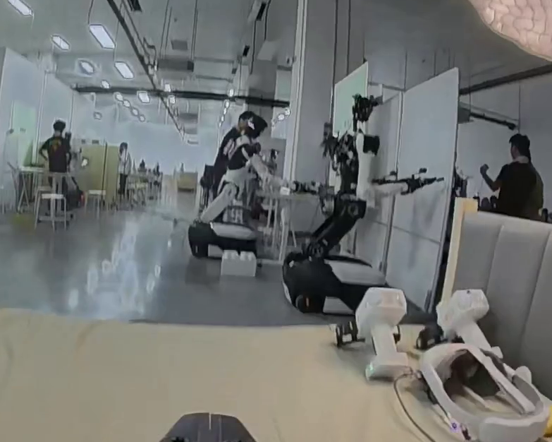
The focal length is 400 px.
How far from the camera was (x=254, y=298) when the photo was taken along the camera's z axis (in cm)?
295.6

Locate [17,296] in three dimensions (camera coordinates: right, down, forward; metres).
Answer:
(-1.741, 0.508, 2.299)

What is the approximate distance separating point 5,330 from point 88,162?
630.1 cm

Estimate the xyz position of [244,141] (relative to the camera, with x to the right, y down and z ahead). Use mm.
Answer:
(-309, -820, 4083)

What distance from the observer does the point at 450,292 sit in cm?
111.2

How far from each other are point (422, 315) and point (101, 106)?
21.356 feet

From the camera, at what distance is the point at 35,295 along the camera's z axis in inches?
93.71

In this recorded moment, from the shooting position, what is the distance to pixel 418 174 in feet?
8.692

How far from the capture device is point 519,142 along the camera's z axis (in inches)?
151.31

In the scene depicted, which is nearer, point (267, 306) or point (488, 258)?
point (488, 258)

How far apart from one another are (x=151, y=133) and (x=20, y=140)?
8.146ft

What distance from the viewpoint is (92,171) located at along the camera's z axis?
6.340 meters

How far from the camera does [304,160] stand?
5.940 meters

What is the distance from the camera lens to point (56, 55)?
22.070 feet

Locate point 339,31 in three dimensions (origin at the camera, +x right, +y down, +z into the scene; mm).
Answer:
(1072, -2984, 5913)

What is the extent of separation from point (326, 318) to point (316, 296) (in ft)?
0.526

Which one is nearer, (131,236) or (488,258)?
(488,258)

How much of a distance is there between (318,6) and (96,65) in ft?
14.105

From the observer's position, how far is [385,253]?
11.781 ft

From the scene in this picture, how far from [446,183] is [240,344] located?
87.53 inches

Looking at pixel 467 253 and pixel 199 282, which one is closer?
pixel 467 253

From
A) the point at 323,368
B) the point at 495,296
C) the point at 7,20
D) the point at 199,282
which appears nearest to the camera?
the point at 323,368

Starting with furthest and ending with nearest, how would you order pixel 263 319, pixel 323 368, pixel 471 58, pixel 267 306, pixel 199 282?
pixel 471 58 → pixel 199 282 → pixel 267 306 → pixel 263 319 → pixel 323 368
